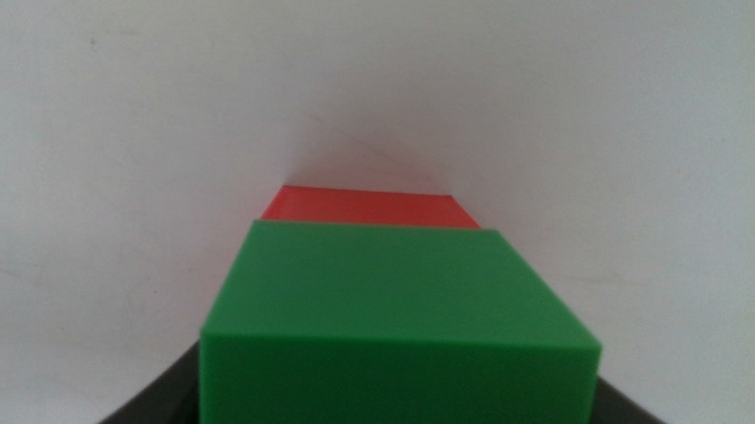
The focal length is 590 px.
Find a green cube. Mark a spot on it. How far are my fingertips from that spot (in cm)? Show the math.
Where the fingertips would meet: pixel (370, 366), depth ≈ 11.9 cm
Green cube: pixel (391, 335), depth ≈ 8.0 cm
Forward = object depth - fingertip depth = 8.0 - 11.9 = -3.9 cm
Right of the fingertips ≈ 0.1 cm
Down from the fingertips ≈ -1.4 cm
Total distance = √(forward² + right² + down²) = √((-3.9)² + 0.1² + (-1.4)²) = 4.1 cm
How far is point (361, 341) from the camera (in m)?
0.08
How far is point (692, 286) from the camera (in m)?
0.17
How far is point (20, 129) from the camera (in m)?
0.17
